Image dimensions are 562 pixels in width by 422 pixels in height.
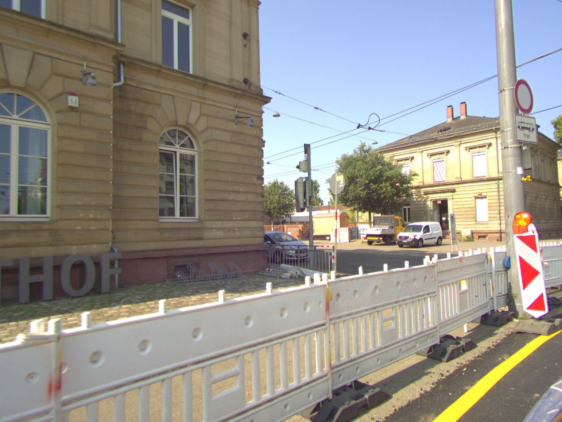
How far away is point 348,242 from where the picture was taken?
112 feet

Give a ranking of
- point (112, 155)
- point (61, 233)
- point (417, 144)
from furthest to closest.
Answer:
point (417, 144) → point (112, 155) → point (61, 233)

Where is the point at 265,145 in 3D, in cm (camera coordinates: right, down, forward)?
(-60, -245, 1398)

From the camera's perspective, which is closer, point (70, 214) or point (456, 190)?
point (70, 214)

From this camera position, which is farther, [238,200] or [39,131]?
[238,200]

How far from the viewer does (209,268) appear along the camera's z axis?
10.9 m

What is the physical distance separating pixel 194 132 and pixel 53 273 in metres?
5.49

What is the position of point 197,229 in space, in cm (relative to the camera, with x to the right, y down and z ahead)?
(-252, 52, 1081)

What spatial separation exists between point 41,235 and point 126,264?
2160 mm

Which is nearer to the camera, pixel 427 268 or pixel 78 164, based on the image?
pixel 78 164

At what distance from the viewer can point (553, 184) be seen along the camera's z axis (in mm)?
38019

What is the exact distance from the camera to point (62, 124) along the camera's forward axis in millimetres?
8095

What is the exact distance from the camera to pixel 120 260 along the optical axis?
927 centimetres

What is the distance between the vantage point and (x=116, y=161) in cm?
934

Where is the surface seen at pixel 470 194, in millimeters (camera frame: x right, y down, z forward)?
(17215, -1489, 33384)

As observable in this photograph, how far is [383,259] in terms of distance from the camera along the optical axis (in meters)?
16.9

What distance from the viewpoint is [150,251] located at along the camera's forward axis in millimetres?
9743

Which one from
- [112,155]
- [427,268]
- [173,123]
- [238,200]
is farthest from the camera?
[427,268]

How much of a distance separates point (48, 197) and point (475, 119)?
3744 centimetres

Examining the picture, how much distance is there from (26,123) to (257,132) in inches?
265

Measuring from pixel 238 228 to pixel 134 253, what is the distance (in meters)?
3.50

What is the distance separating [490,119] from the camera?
33468mm

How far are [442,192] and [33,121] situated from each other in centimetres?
3442
